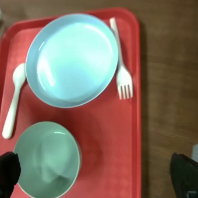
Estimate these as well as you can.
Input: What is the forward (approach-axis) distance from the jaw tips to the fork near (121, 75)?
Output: roughly 24.2 cm
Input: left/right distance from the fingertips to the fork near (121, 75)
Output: right by 4.5 cm
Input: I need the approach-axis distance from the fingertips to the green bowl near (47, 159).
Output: roughly 19.0 cm
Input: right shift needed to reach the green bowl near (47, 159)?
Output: no
